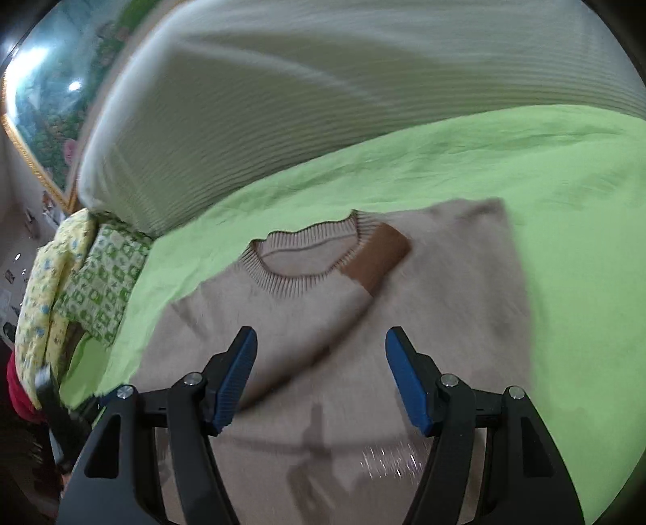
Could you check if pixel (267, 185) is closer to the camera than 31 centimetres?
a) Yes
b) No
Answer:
b) No
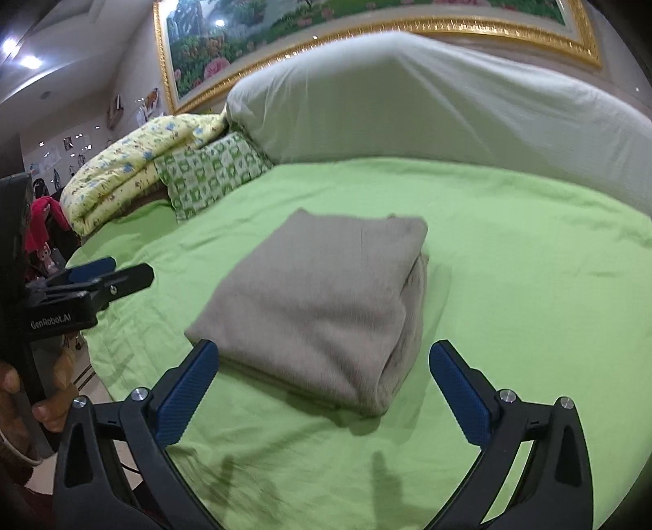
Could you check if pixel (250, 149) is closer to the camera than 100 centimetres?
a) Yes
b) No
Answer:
a) Yes
